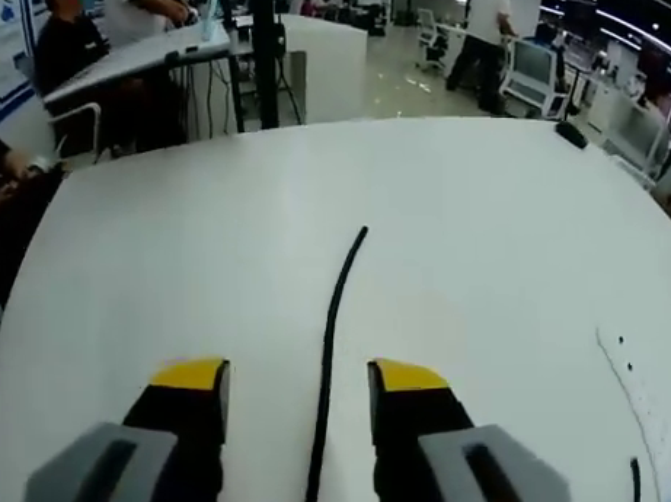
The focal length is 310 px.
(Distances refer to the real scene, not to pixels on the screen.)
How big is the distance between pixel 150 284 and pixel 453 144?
18.18 inches

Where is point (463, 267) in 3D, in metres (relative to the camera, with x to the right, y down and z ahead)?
(0.123, 0.017, 0.275)

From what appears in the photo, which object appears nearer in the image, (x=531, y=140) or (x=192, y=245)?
(x=192, y=245)

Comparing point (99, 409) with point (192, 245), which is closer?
point (99, 409)

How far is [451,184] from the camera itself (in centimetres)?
36.9

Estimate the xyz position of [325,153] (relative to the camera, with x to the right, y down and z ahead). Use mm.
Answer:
(-12, -130, 396)

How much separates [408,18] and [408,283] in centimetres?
618.0

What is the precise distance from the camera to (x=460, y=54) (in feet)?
8.828

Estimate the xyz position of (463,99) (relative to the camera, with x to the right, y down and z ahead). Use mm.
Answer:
(1496, -1666, 2953)

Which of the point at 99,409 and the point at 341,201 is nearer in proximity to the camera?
the point at 99,409

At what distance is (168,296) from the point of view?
23.0cm

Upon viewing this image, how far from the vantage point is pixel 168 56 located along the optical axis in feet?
0.885

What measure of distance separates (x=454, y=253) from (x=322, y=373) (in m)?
0.171

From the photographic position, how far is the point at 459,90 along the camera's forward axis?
314.6 cm

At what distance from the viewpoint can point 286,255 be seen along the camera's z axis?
10.69 inches

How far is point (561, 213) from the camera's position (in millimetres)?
350

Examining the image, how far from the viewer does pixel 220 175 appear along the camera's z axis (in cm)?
35.1

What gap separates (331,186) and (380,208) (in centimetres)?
6.4

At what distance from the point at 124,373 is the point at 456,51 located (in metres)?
4.082

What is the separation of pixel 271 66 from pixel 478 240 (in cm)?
44.1

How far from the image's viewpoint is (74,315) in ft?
0.653

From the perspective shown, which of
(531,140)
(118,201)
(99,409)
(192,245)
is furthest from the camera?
(531,140)

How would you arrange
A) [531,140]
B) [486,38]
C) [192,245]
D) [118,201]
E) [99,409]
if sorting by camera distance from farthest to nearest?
[486,38] > [531,140] > [118,201] > [192,245] > [99,409]
